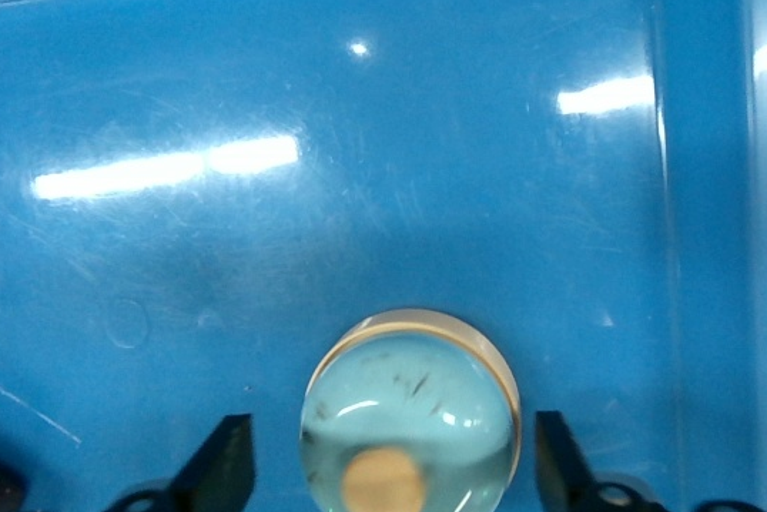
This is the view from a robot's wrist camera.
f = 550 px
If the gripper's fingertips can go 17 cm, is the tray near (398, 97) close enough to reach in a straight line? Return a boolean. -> True
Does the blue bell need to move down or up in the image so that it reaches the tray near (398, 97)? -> Up.
